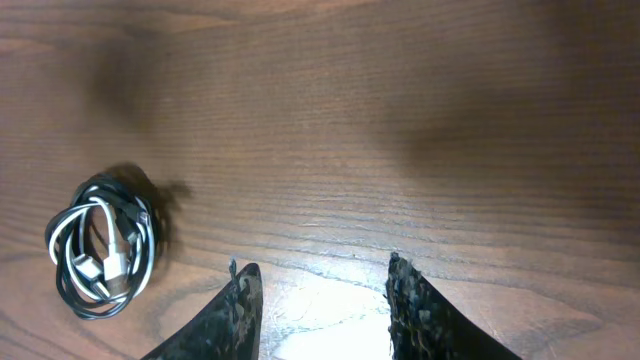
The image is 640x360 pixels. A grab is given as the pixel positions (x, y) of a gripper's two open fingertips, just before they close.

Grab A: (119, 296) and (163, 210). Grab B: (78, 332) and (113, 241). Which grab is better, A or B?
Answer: B

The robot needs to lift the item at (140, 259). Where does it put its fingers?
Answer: [[106, 249], [166, 298]]

